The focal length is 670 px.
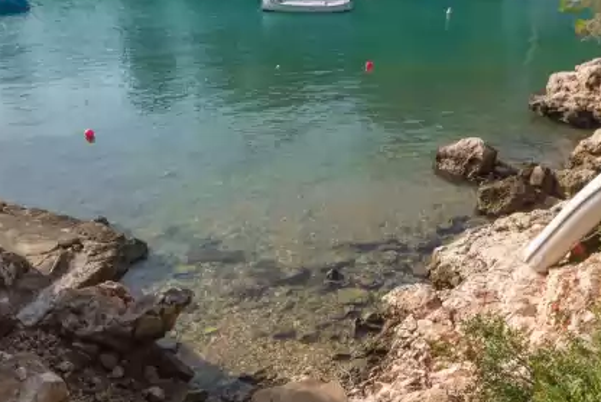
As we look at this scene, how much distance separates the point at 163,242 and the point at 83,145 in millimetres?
7274

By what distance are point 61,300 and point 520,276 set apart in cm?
704

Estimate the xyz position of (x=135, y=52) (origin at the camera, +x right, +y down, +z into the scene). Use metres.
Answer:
(-7.75, -6.93, 31.92)

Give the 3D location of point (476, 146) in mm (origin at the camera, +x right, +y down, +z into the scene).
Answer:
(4525, -1384, 17211)

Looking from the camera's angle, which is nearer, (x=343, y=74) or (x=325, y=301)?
(x=325, y=301)

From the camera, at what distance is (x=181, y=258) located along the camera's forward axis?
44.9 feet

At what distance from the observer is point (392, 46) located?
1295 inches

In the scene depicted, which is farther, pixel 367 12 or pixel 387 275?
pixel 367 12

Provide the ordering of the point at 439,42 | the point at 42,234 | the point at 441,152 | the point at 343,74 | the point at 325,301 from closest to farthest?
the point at 325,301 < the point at 42,234 < the point at 441,152 < the point at 343,74 < the point at 439,42

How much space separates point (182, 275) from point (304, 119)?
10.6m

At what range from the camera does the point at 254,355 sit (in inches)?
411

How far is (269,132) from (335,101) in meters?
4.20

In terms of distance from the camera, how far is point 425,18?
133 feet

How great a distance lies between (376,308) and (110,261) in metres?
5.25

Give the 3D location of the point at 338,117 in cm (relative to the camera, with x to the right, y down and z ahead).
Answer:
(129, -276, 2248)

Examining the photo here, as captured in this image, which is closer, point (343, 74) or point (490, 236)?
point (490, 236)

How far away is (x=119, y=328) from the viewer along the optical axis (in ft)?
32.1

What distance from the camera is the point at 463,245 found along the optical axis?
40.5 feet

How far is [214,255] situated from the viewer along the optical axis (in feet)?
44.7

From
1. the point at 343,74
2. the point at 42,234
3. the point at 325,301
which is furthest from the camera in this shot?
the point at 343,74

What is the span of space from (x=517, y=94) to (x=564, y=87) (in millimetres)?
2620

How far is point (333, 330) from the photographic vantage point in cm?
1096

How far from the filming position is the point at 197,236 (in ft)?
47.5
